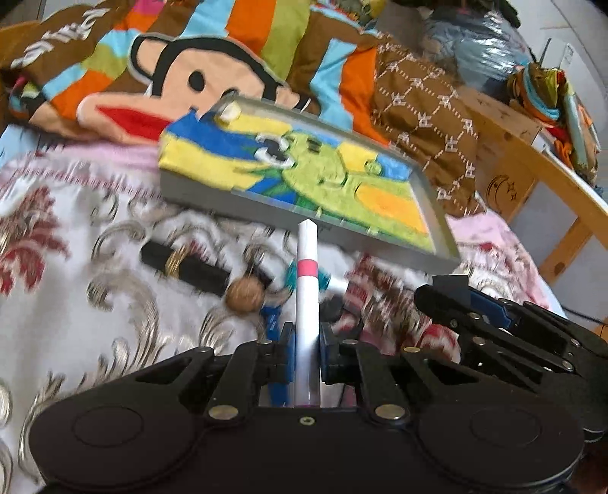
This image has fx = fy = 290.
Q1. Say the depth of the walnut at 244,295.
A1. ~20.9 centimetres

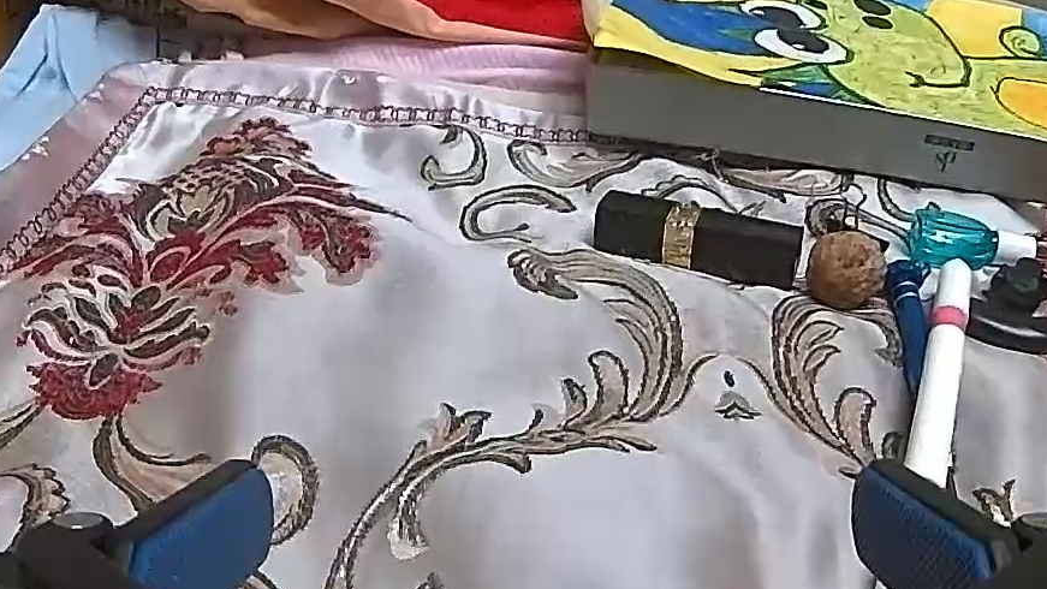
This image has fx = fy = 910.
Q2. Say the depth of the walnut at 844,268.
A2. ~31.2 centimetres

